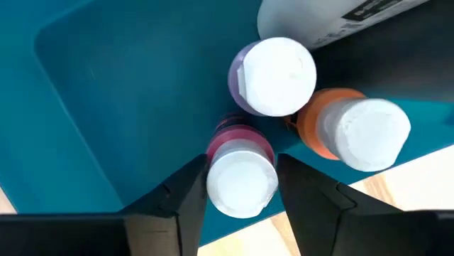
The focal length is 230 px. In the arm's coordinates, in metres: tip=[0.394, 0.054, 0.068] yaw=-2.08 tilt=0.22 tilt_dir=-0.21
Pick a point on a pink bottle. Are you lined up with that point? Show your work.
Pink bottle: at (237, 139)
Spot straight below the gripper: (247, 166)
Offset right in the image ≈ -0.005 m
Offset up in the image ≈ 0.015 m
Image right, in the arm's axes = (cos(yaw), sin(yaw)) = (cos(-2.08), sin(-2.08)) = (-0.487, -0.873)
Image up, in the arm's axes = (-sin(yaw), cos(yaw)) = (0.873, -0.487)
Move = offset right · image right + offset up · image up = -0.005 · (-0.487, -0.873) + 0.015 · (0.873, -0.487) = (0.016, -0.003) m
Goal = tip + move = (0.394, 0.054) + (0.016, -0.003) = (0.410, 0.051) m
Distance to move = √(0.016² + (-0.003)²) = 0.016 m
Lined up (within 0.02 m)? 0.016 < 0.02, so yes
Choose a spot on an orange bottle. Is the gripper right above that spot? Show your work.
Orange bottle: at (365, 135)
Spot straight below the gripper: (247, 166)
Offset right in the image ≈ 0.039 m
Offset up in the image ≈ 0.021 m
Image right, in the arm's axes = (cos(yaw), sin(yaw)) = (cos(-2.08), sin(-2.08)) = (-0.487, -0.873)
Image up, in the arm's axes = (-sin(yaw), cos(yaw)) = (0.873, -0.487)
Move = offset right · image right + offset up · image up = 0.039 · (-0.487, -0.873) + 0.021 · (0.873, -0.487) = (-0.001, -0.044) m
Goal = tip + move = (0.394, 0.054) + (-0.001, -0.044) = (0.393, 0.010) m
Distance to move = √((-0.001)² + (-0.044)²) = 0.044 m
Lined up (within 0.02 m)? 0.044 ≥ 0.02, so no
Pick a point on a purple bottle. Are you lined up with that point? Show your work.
Purple bottle: at (273, 74)
Spot straight below the gripper: (247, 166)
Offset right in the image ≈ 0.007 m
Offset up in the image ≈ 0.041 m
Image right, in the arm's axes = (cos(yaw), sin(yaw)) = (cos(-2.08), sin(-2.08)) = (-0.487, -0.873)
Image up, in the arm's axes = (-sin(yaw), cos(yaw)) = (0.873, -0.487)
Move = offset right · image right + offset up · image up = 0.007 · (-0.487, -0.873) + 0.041 · (0.873, -0.487) = (0.032, -0.026) m
Goal = tip + move = (0.394, 0.054) + (0.032, -0.026) = (0.426, 0.028) m
Distance to move = √(0.032² + (-0.026)²) = 0.041 m
Lined up (within 0.02 m)? 0.041 ≥ 0.02, so no
